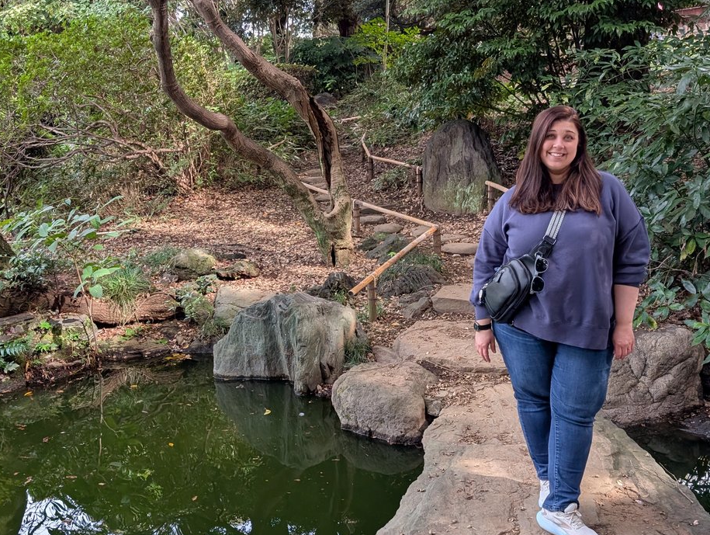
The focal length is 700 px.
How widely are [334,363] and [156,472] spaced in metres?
1.54

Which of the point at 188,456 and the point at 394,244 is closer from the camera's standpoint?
the point at 188,456

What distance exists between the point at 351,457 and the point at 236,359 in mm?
1630

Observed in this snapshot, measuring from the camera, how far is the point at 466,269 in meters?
6.76

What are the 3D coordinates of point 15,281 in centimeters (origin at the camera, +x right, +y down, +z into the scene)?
(-302, 12, 608)

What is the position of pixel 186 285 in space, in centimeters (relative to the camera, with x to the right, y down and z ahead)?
(-163, 17, 670)

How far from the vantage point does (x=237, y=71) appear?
11.4 metres

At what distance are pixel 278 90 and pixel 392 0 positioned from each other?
29.0 ft

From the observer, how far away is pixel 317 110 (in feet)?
22.4

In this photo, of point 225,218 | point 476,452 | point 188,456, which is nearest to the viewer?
point 476,452

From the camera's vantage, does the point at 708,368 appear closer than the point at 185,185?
Yes

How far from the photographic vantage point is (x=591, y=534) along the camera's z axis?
264 cm

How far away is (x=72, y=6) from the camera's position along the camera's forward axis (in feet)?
45.5

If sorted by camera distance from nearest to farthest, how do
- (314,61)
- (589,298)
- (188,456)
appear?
(589,298)
(188,456)
(314,61)

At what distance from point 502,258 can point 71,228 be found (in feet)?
20.8

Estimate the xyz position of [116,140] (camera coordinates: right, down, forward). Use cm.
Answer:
(-308, -163, 892)

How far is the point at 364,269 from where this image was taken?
274 inches

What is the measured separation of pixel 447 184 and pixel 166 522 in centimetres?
613

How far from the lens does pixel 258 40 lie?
15121mm

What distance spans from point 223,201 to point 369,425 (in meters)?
6.10

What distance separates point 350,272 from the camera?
6.95 metres

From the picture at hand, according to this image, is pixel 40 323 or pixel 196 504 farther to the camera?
pixel 40 323

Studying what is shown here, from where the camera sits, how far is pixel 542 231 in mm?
2384
